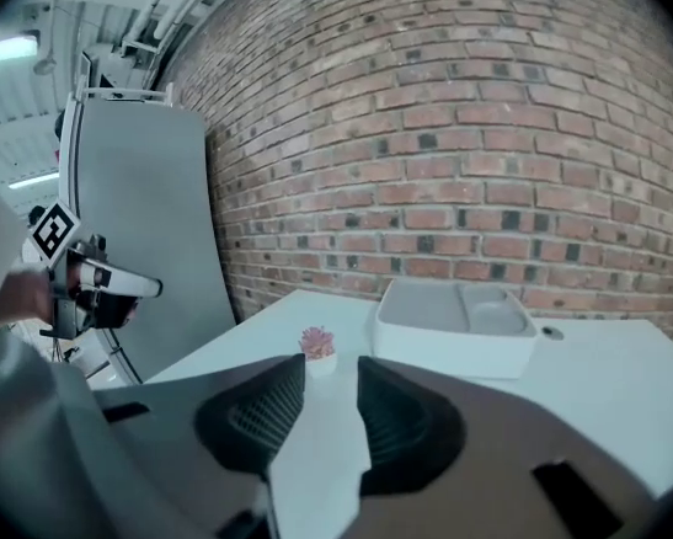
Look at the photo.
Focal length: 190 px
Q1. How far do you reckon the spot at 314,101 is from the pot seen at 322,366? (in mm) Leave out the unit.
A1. 651

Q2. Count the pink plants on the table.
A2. One pink plant

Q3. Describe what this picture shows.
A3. A gripper's two dark jaws point toward a white table holding a small potted pink plant and a white tray with grey compartments, with a brick wall behind.

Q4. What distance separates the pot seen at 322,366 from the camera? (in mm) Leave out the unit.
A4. 290

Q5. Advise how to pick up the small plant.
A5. Grip the pot's sides gently, avoiding the leaves

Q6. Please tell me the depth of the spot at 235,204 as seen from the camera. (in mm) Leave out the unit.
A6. 683

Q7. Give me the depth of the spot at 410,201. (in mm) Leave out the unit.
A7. 400

